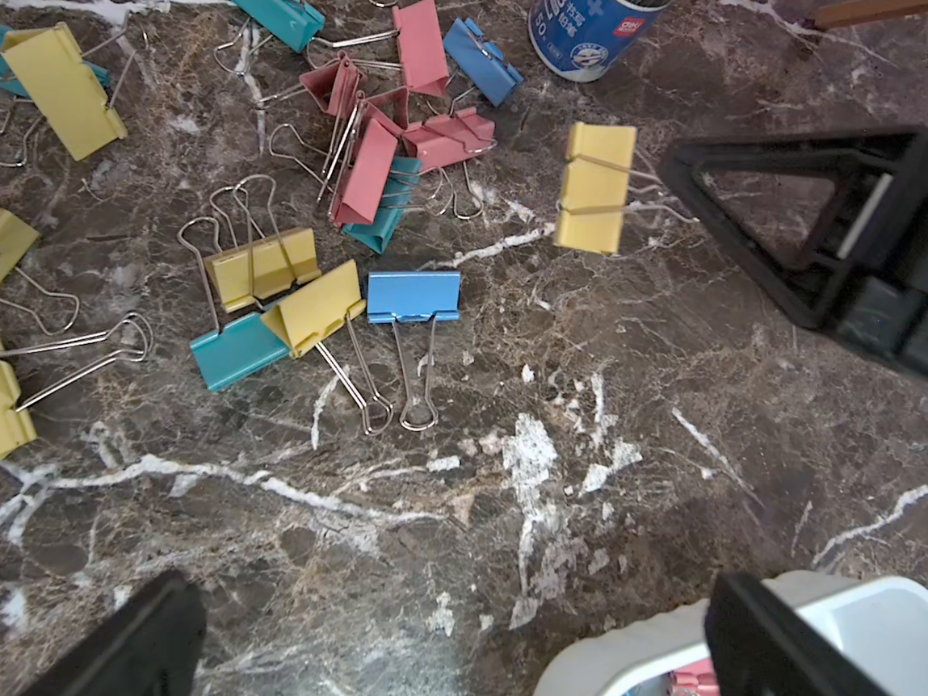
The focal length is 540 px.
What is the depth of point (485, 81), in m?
0.338
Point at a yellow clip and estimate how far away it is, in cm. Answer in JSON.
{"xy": [44, 56], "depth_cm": 22.9}
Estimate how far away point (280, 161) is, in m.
0.298
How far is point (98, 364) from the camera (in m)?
0.245
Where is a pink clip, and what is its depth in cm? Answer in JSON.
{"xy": [420, 43], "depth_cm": 32.2}
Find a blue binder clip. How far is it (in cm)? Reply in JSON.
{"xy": [371, 235], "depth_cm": 29.7}
